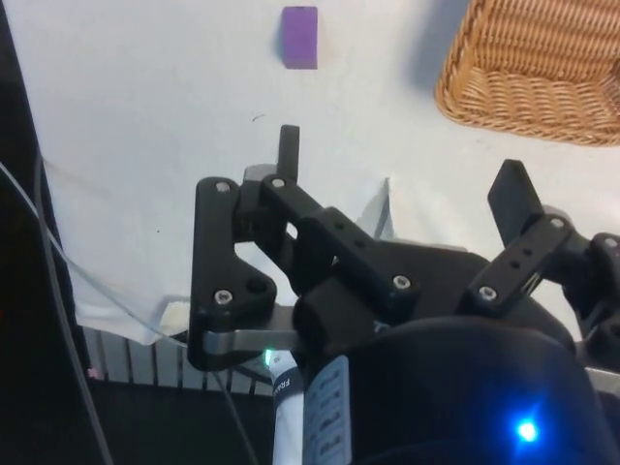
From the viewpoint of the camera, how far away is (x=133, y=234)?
0.715m

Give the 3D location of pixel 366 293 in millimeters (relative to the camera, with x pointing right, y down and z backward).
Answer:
(13, 12, -143)

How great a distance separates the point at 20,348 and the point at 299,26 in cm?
93.3

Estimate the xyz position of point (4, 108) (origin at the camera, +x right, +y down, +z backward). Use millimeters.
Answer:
(-424, -186, -819)

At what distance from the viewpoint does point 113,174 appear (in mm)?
646

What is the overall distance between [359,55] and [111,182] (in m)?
0.308

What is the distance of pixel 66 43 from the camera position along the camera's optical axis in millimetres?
535

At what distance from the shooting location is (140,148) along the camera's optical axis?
61.8cm

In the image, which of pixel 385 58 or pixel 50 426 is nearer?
pixel 385 58

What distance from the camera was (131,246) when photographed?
73.1 centimetres

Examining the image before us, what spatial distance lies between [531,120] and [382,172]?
16.8cm

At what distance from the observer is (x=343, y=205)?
2.197 ft

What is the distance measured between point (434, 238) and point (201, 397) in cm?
52.0

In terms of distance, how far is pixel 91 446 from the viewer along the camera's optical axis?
105.5 centimetres

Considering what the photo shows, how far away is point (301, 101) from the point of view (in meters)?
0.570

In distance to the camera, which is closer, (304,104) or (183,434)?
(304,104)

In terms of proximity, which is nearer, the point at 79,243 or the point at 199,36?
the point at 199,36
